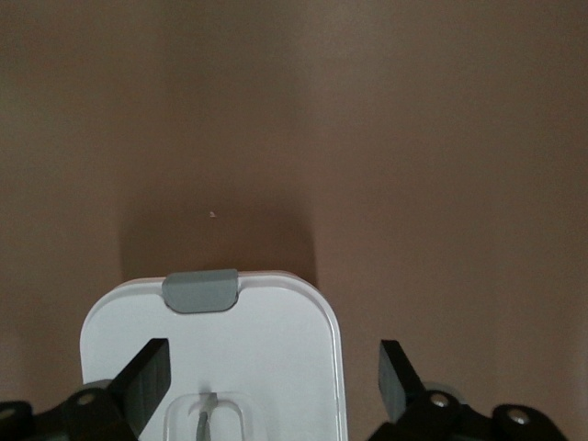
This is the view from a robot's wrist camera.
Query: The grey clip — how long is it? (Unit: centimeters) Answer in JSON.
Result: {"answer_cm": 6.5}
Query: The grey clip width? (Unit: centimeters) Answer in JSON.
Result: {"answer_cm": 3.6}
